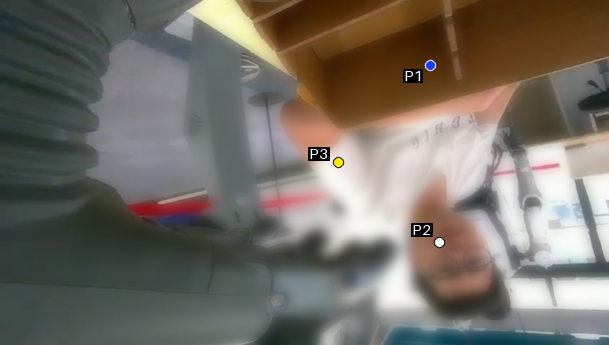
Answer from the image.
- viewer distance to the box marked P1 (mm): 226
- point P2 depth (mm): 696
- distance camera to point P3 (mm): 668
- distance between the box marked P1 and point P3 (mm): 446
